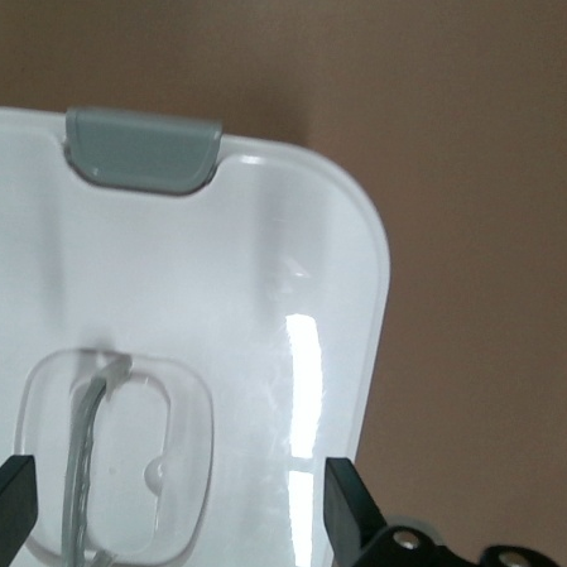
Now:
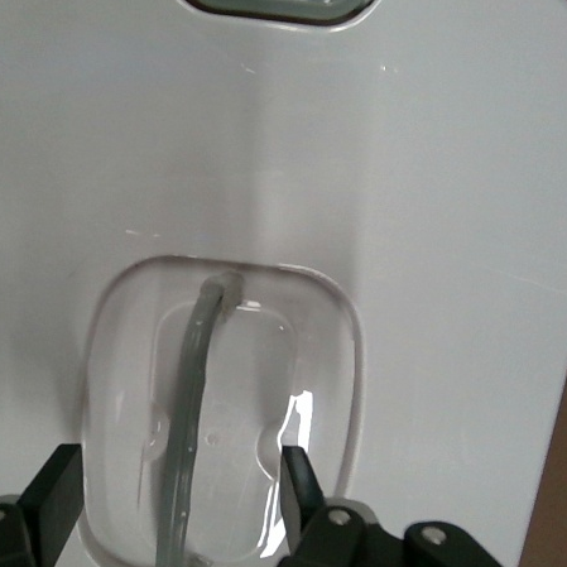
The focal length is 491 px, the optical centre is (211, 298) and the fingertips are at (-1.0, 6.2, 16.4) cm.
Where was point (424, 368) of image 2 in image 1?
[258, 423]
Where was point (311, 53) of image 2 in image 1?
[169, 216]
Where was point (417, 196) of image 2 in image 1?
[247, 312]
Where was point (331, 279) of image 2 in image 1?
[190, 365]
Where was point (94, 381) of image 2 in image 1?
[27, 431]
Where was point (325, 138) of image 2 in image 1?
[182, 272]
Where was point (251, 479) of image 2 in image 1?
[141, 497]
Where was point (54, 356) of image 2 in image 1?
out of view
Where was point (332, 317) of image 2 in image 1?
[193, 389]
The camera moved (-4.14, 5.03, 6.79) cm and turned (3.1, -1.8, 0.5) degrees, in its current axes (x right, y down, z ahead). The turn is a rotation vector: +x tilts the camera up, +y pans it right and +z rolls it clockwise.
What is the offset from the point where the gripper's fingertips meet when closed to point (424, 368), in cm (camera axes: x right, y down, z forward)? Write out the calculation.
Same point in image 1: (258, 423)
Lens distortion: small
Without the rotation = (258, 423) rotated by (-3.1, 1.8, -0.5) degrees = (276, 452)
Parallax in x = 276 - 424 = -148 px
Pixels from centre = 276 - 211 = 65 px
Depth = (focal length * move right - pixels from centre * move ahead) / parallax = (491 * (-4.14) - 65 * 6.79) / (-148) = (-2032.74 - 441.35) / (-148) = -2474.09 / (-148) = 16.7 cm
Right of the camera = (x - centre x) * depth / focal length = (424 - 211) * 16.7 / 491 = 7.2 cm
Down from the camera = (y - centre y) * depth / focal length = (368 - 298) * 16.7 / 491 = 2.4 cm
From the fingertips = (right, down, depth) - fingertips = (7.2, 2.4, 16.7) - (-1.0, 6.2, 16.4) = (8.2, -3.8, 0.3) cm
Would closing now pinch that exact spot? no
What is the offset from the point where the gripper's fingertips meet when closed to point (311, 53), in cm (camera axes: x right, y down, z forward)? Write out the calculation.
Same point in image 1: (169, 216)
Lens distortion: small
Without the rotation = (169, 216) rotated by (-3.1, 1.8, -0.5) degrees = (184, 244)
Parallax in y = 244 - 53 = 191 px
Pixels from centre = 244 - 298 = -54 px
Depth = (focal length * move down - pixels from centre * move ahead) / parallax = (491 * 5.03 - (-54) * 6.79) / 191 = (2469.73 - (-366.66)) / 191 = 2836.39 / 191 = 14.9 cm
Right of the camera = (x - centre x) * depth / focal length = (311 - 211) * 14.9 / 491 = 3.0 cm
Down from the camera = (y - centre y) * depth / focal length = (53 - 298) * 14.9 / 491 = -7.4 cm
From the fingertips = (right, down, depth) - fingertips = (3.0, -7.4, 14.9) - (-1.0, 6.2, 16.4) = (4.0, -13.6, -1.5) cm
Would closing now pinch that exact spot? no
